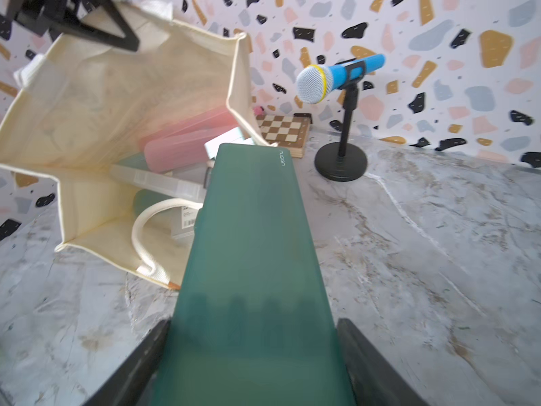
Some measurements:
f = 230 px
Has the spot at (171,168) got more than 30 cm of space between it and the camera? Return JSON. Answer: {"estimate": true}
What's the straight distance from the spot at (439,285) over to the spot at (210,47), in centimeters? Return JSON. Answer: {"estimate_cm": 44.5}
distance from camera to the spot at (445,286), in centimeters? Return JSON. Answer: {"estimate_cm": 35.8}
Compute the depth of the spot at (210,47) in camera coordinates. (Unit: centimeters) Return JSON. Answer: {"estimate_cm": 27.0}
